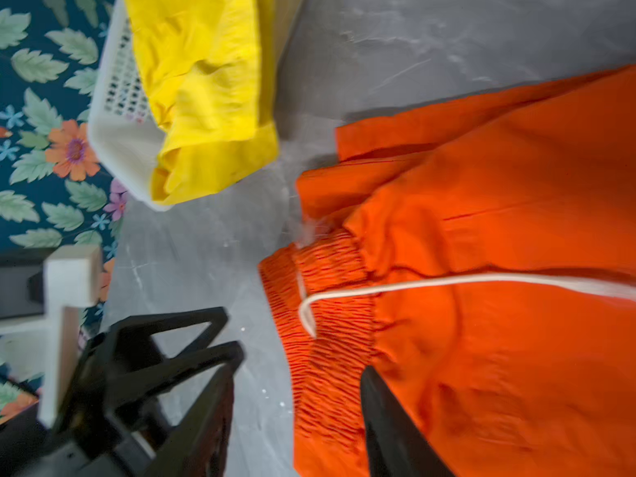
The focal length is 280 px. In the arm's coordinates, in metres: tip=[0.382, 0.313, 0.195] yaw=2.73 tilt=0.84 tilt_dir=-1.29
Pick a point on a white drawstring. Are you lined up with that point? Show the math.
White drawstring: at (588, 286)
Going straight down, the gripper lands at: (402, 314)
Offset right in the image ≈ 0.107 m
Offset up in the image ≈ 0.024 m
Image right, in the arm's axes = (cos(yaw), sin(yaw)) = (cos(2.73), sin(2.73)) = (-0.916, 0.400)
Image up, in the arm's axes = (-sin(yaw), cos(yaw)) = (-0.400, -0.916)
Move = offset right · image right + offset up · image up = 0.107 · (-0.916, 0.400) + 0.024 · (-0.400, -0.916) = (-0.108, 0.021) m
Goal = tip + move = (0.382, 0.313) + (-0.108, 0.021) = (0.274, 0.334) m
Distance to move = √((-0.108)² + 0.021²) = 0.110 m
Lined up (within 0.02 m)? 0.110 ≥ 0.02, so no
